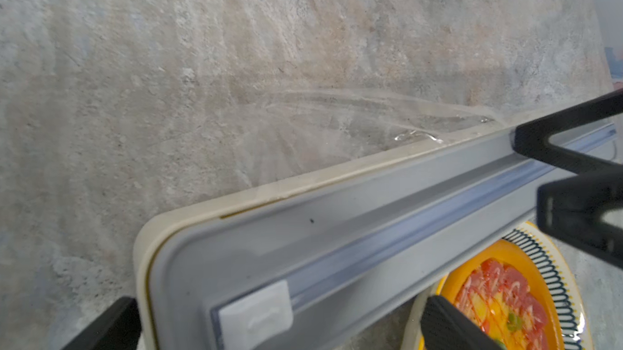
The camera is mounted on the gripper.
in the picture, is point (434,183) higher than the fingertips Yes.
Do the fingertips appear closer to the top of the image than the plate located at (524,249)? No.
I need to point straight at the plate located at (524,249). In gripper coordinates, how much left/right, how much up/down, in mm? Shift 173 millimeters right and 80 millimeters down.
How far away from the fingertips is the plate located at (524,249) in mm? 214 millimeters, roughly.
